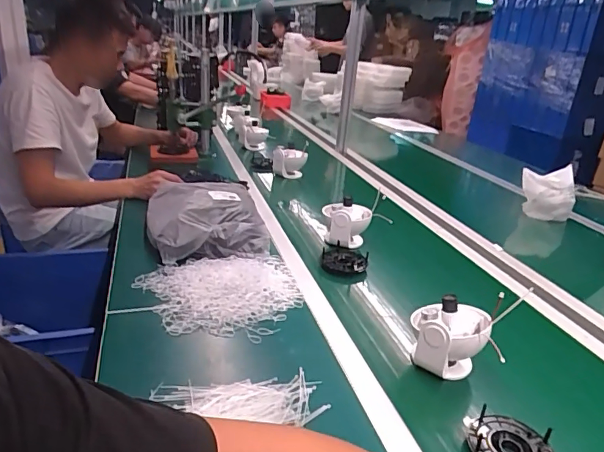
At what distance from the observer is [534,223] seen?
140.2 centimetres

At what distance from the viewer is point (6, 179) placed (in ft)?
4.136

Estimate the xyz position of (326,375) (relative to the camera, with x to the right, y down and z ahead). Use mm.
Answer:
(35, 215, 666)

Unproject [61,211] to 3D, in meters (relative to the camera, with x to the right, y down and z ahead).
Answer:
(-0.721, -0.043, 1.392)

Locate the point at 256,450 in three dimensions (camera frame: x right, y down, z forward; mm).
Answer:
(-34, 169, 349)

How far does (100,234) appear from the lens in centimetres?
138.0

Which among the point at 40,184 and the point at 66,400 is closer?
the point at 66,400

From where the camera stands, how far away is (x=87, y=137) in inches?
54.33

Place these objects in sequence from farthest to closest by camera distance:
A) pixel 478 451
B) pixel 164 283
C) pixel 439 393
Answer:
pixel 164 283 → pixel 439 393 → pixel 478 451

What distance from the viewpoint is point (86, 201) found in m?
1.196

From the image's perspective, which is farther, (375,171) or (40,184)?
(375,171)

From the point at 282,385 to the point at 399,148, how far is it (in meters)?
2.160

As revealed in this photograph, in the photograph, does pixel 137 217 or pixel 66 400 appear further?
pixel 137 217

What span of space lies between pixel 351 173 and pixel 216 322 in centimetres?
96.5

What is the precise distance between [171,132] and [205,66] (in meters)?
0.265

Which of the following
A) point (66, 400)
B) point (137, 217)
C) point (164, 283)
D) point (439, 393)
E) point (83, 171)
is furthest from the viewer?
point (83, 171)

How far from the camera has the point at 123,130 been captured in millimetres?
1619

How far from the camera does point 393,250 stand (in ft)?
3.517

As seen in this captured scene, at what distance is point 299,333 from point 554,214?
0.990 m

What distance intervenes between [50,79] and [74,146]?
210 mm

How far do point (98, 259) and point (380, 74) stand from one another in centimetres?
210.5

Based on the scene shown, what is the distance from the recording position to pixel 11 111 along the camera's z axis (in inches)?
45.40

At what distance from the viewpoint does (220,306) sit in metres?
0.794
